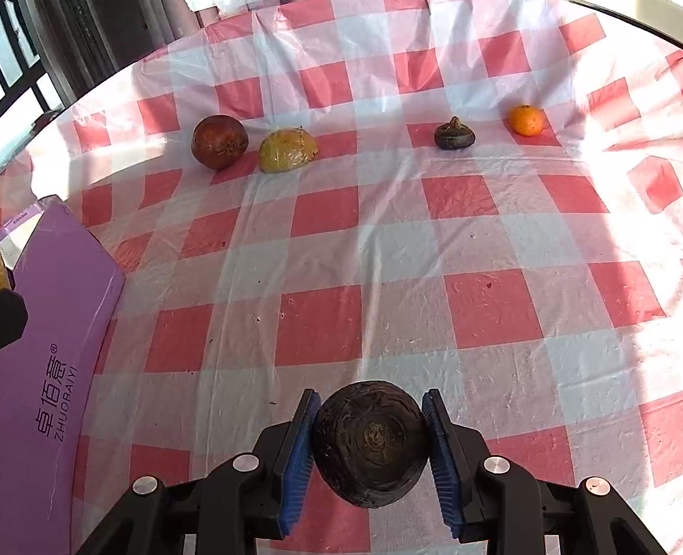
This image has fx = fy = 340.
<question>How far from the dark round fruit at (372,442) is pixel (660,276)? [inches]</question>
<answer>10.6</answer>
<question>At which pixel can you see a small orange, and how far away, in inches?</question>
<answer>(525,120), 11.9 inches</answer>
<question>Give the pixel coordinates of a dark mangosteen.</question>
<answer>(455,134)</answer>
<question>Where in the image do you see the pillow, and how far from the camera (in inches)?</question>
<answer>not found</answer>
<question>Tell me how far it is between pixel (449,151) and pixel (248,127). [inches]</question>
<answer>9.8</answer>
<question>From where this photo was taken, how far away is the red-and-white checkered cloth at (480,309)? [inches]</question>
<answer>8.0</answer>
